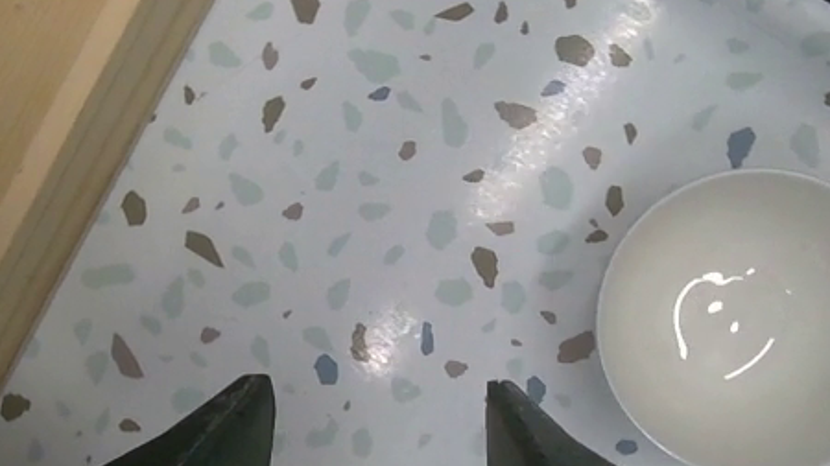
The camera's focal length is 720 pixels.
> How far laterally do the gripper fingers have to travel to be aligned with the white bowl located at column 760, row 323?
right by 166 millimetres
> How far in the gripper's pointing direction does the white bowl located at column 760, row 323 lie beyond the fingertips?
around 119 millimetres
